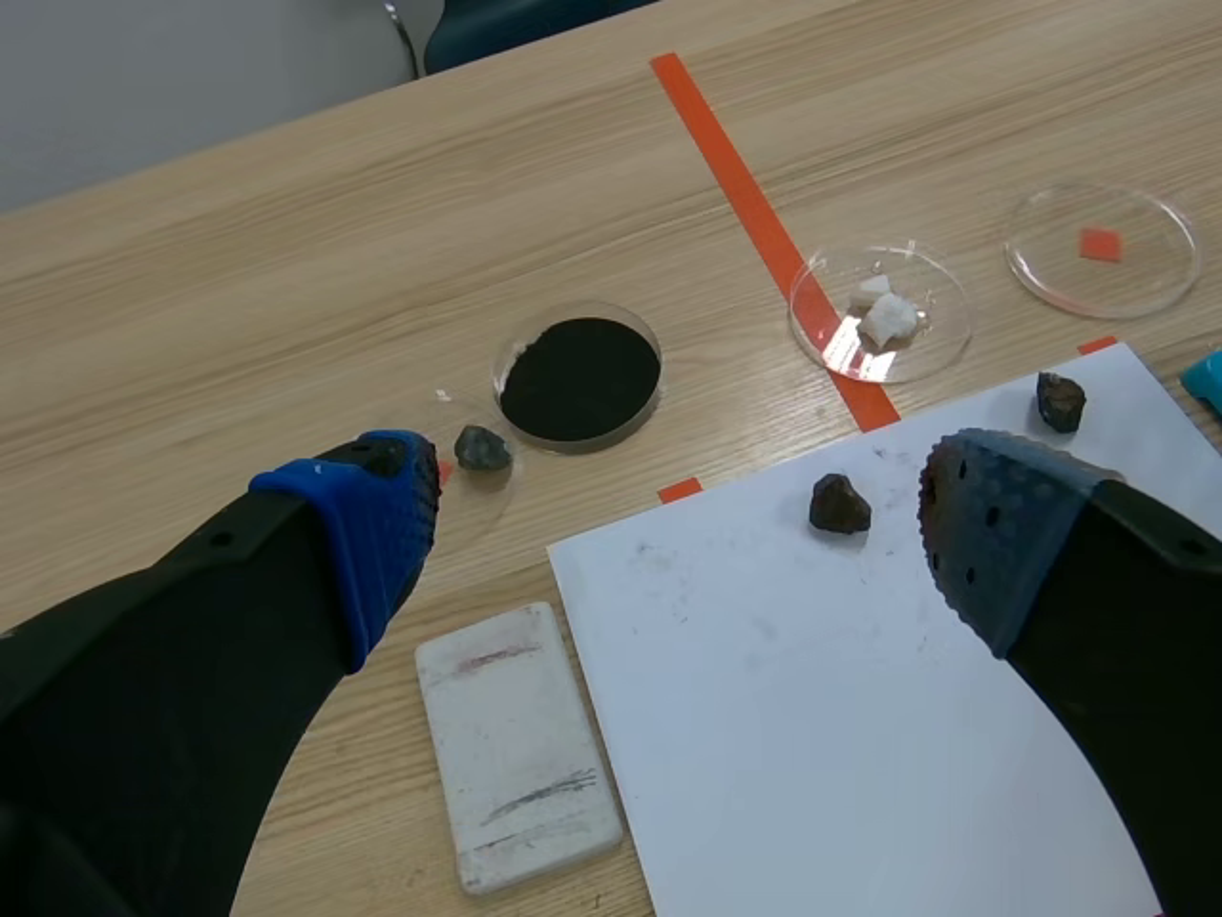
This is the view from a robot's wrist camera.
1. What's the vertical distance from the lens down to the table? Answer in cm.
31.7 centimeters
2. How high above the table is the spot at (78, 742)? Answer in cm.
25.9 centimeters
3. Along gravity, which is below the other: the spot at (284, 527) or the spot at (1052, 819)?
The spot at (1052, 819)
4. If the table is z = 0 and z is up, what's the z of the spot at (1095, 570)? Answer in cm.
23.1 centimeters
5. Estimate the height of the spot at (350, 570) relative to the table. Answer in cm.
22.9 centimeters
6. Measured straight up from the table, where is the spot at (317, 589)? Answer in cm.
23.2 centimeters
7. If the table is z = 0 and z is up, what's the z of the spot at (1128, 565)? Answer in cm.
23.6 centimeters
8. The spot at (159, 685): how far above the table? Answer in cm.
25.2 centimeters
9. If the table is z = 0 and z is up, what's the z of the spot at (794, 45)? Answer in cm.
0.0 centimeters
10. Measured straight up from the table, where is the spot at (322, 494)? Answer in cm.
23.9 centimeters
